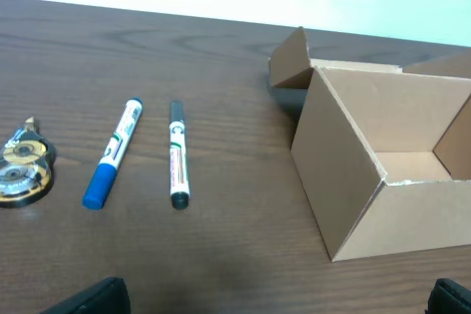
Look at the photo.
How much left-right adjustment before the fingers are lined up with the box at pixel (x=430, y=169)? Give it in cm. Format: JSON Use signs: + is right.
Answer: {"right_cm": 17.8}
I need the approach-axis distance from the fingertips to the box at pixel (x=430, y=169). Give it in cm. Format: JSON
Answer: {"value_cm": 27.2}
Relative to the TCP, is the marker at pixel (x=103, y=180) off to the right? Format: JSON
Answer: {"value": false}
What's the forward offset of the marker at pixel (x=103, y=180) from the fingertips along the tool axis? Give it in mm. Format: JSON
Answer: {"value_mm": 164}
